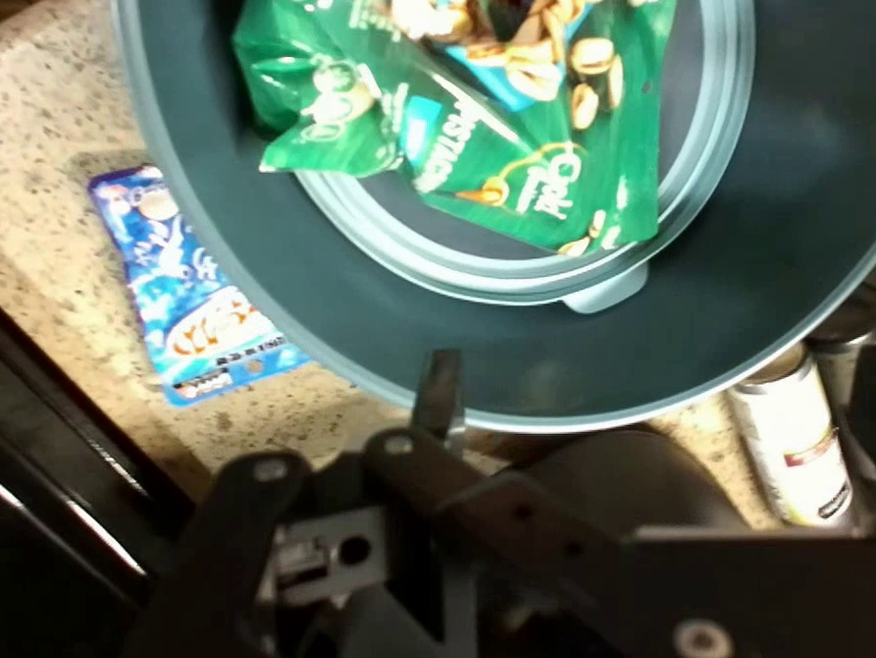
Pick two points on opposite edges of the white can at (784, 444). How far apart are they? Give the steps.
True size ≈ 5.8 cm
Edge pixels: (748, 457), (835, 428)
Size in pixels = √((835 − 748)² + (457 − 428)²) = 92 px
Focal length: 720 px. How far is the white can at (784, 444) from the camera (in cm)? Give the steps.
Distance from the camera = focal length × true size / size in pixels = 720 × 5.8 / 92 = 45.4 cm
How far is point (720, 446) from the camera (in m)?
0.489
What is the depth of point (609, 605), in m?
0.074
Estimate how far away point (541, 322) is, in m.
0.336
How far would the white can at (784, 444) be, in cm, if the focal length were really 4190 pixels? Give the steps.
Distance from the camera = focal length × true size / size in pixels = 4190 × 5.8 / 92 = 264.2 cm
